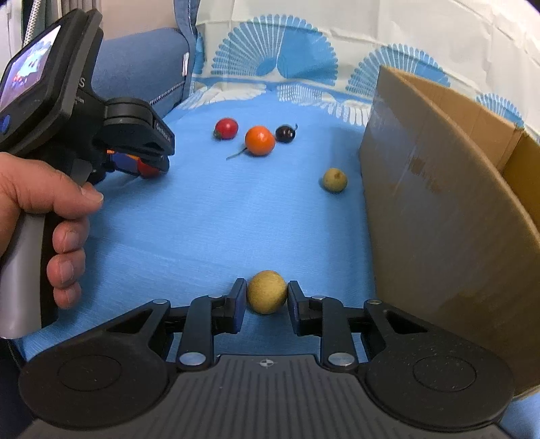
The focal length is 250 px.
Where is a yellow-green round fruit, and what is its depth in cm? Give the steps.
Location: (267, 292)
Endpoints: (266, 270), (266, 314)
Span in pixels = 314 - 270 = 44 px
True span ~ 2.5 cm
Distance from the camera = focal length * true span / span in pixels = 250 * 2.5 / 44 = 14.2 cm
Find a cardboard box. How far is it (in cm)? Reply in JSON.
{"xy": [439, 220], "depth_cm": 11.7}
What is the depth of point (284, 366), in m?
0.055
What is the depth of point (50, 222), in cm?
11.1
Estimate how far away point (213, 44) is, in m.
0.445
